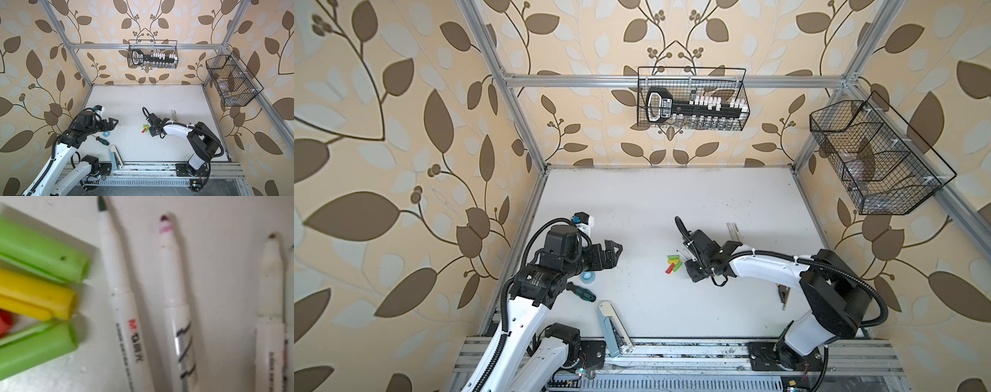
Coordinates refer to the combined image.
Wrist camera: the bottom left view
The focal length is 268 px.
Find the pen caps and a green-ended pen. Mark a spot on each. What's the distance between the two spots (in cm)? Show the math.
Pen caps: pixel (19, 291), depth ≈ 9.7 cm
Green-ended pen: pixel (125, 334), depth ≈ 10.6 cm
Offset across the image ≈ 4.1 cm
Depth offset = 10.6 - 9.7 = 0.9 cm
Total distance = √(offset across the image² + depth offset²) = √(4.1² + 0.9²) = 4.2 cm
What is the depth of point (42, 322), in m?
0.102
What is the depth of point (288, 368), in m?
0.104
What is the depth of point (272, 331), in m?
0.101
